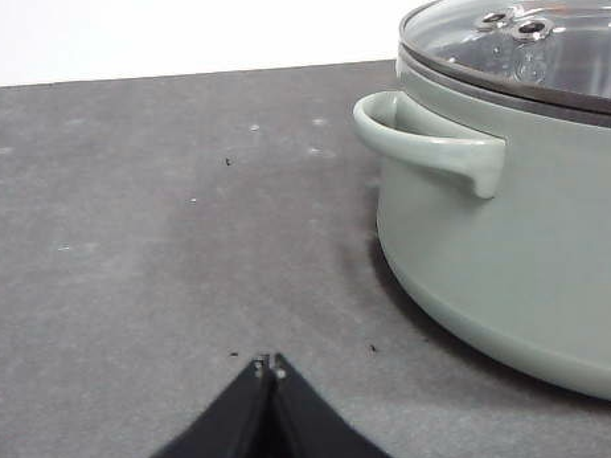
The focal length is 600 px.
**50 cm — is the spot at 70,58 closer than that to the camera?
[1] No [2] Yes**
1

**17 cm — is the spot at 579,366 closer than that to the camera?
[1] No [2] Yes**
1

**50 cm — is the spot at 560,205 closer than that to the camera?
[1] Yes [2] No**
1

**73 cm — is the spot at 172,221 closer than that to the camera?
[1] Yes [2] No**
1

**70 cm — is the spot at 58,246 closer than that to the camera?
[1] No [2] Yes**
2

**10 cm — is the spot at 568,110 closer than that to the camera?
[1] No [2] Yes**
1

